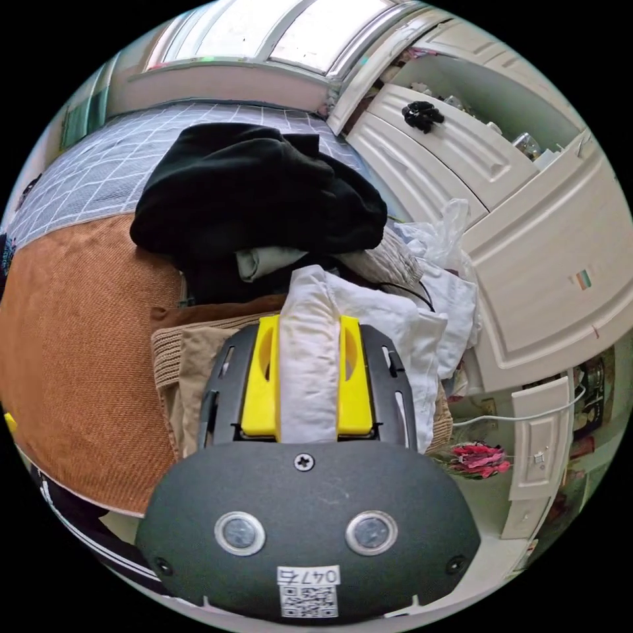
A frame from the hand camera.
camera to the point at (254, 175) distance pls
Answer in inches. Answer in JSON.
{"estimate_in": 6.3}
What is the depth value of the point at (329, 228)? Answer in inches. Answer in JSON.
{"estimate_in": 9.9}
Depth estimate for the point at (276, 164), please. Answer in inches. Answer in JSON.
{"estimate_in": 6.3}
Which would the camera see as farther away: the point at (376, 285) or the point at (216, 459)? Answer in JSON.
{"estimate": "point at (376, 285)"}
Tell me the distance from the viewpoint to the point at (204, 229). Answer in inches. Answer in JSON.
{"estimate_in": 7.4}
I want to know how far the point at (311, 190) is from the camera. Answer in inches. Answer in JSON.
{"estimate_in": 7.9}
I'm wondering how far the point at (216, 459) is from the point at (329, 228). Answer in inches. Answer in JSON.
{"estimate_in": 11.0}
